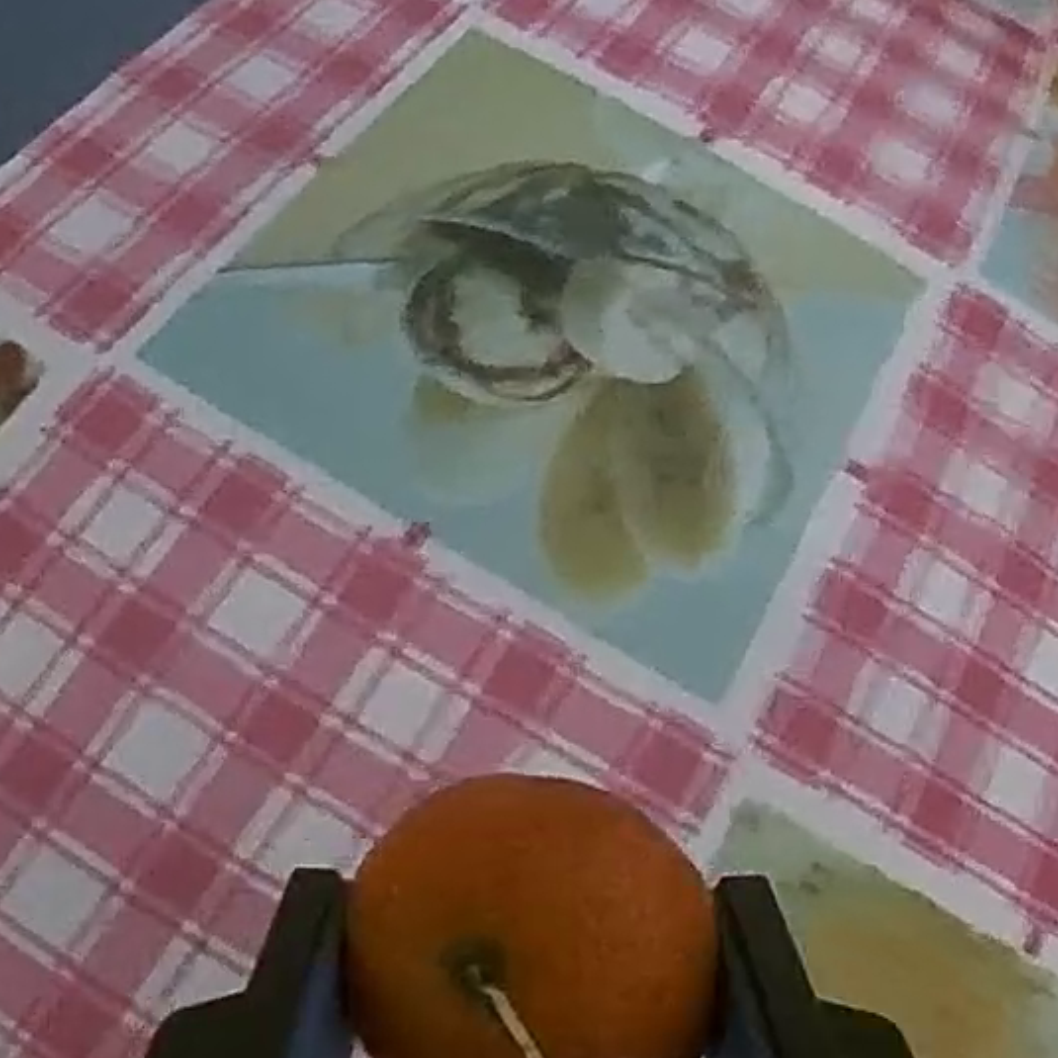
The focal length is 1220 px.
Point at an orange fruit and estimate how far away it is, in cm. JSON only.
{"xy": [530, 946], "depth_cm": 10.1}
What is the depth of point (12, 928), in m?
0.153
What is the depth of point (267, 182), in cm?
21.9
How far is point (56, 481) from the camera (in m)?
0.183
